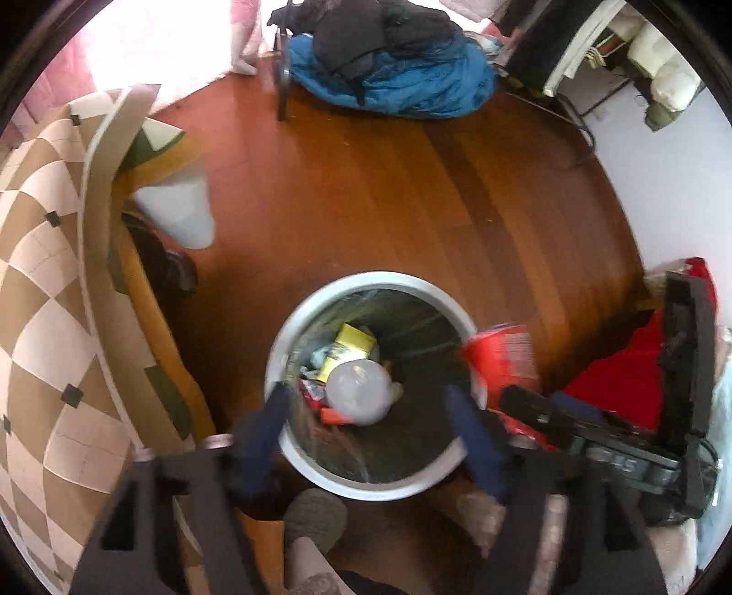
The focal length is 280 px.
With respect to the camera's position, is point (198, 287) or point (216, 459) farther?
point (198, 287)

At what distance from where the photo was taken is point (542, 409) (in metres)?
0.127

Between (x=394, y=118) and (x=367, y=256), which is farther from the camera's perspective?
(x=394, y=118)

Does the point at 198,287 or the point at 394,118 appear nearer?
the point at 198,287

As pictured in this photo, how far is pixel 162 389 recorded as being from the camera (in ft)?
0.607

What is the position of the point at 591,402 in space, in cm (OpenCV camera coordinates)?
(51.1, 21.3, 46.7)

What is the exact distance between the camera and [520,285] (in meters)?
0.697

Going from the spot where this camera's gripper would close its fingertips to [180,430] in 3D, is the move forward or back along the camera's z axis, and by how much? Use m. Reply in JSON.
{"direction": "forward", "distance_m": 0.048}

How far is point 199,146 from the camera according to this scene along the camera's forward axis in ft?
0.867

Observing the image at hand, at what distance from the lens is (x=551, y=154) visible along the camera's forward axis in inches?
34.63

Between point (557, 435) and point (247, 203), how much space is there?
2.058ft

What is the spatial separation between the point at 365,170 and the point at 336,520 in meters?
0.772

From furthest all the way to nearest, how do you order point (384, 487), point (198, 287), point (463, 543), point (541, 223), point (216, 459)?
1. point (541, 223)
2. point (463, 543)
3. point (198, 287)
4. point (384, 487)
5. point (216, 459)

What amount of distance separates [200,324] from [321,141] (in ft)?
1.666

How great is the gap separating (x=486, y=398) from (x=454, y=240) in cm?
45.5

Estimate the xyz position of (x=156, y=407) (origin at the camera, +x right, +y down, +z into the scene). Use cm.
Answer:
(-16.2, 7.5, 16.0)

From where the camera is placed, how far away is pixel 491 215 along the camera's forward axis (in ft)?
2.312

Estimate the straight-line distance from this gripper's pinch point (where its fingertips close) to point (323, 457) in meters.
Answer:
0.204

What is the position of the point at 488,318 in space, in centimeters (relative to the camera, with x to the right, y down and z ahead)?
(29.5, 2.2, 65.0)

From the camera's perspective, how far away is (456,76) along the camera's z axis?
505 millimetres

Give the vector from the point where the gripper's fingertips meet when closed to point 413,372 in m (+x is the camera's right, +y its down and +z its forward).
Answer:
(0.074, 0.068, 0.320)

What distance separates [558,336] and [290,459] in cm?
82.0

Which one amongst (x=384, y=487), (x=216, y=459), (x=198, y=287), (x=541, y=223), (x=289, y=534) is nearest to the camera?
(x=216, y=459)

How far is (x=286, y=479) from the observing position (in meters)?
0.475

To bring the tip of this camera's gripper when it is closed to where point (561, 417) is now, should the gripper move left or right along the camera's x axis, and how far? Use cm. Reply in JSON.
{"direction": "right", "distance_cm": 10.1}

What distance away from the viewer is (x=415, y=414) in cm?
40.3

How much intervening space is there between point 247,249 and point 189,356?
0.245 meters
